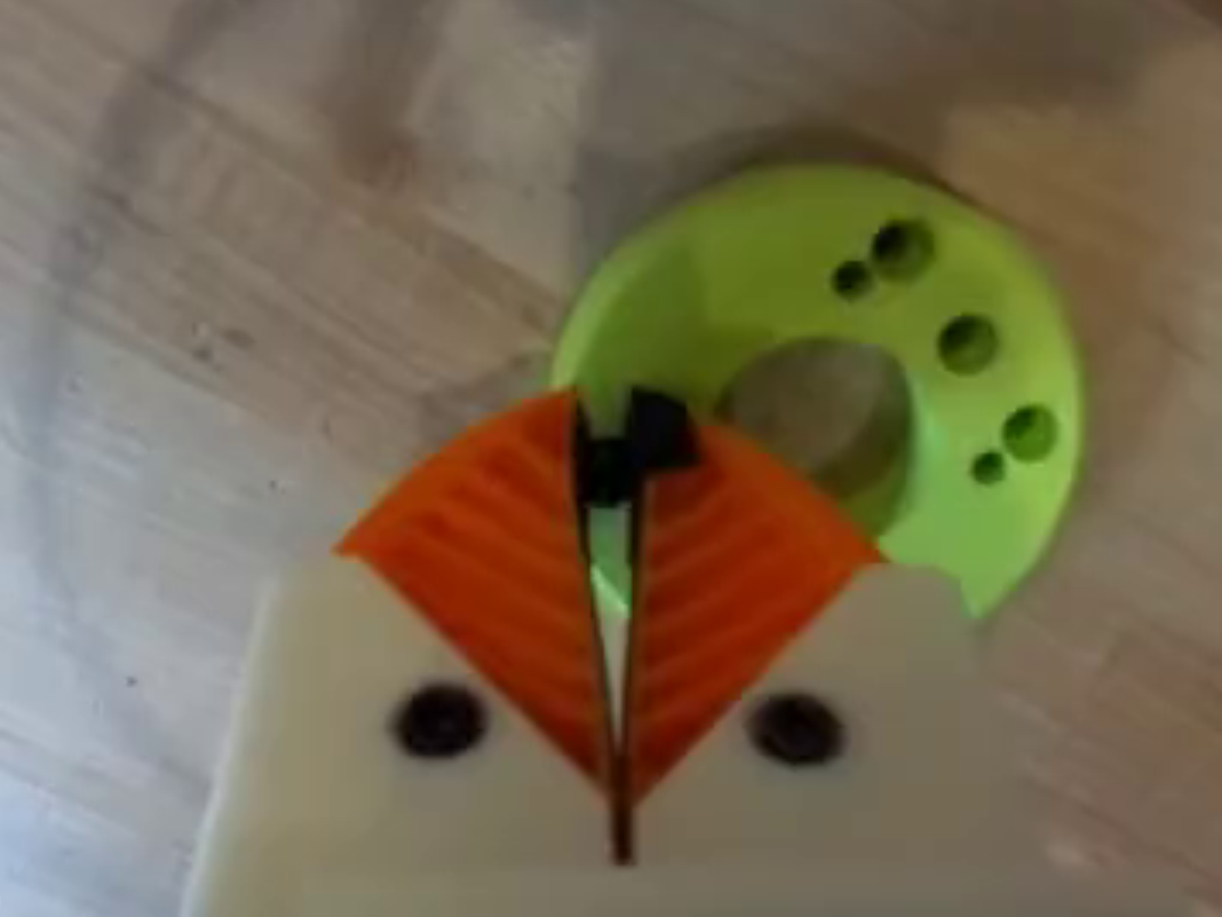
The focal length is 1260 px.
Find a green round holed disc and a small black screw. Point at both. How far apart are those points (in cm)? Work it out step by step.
Green round holed disc: at (808, 252), depth ≈ 19.5 cm
Small black screw: at (444, 712), depth ≈ 14.7 cm
Gap across the image ≈ 7.9 cm
Depth gap = 19.5 - 14.7 = 4.8 cm
Total distance = sqrt(gap across the image^2 + depth gap^2) = sqrt(7.9^2 + 4.8^2) = 9.2 cm
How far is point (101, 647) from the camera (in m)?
0.233
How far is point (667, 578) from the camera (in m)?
0.170
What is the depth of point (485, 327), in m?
0.216
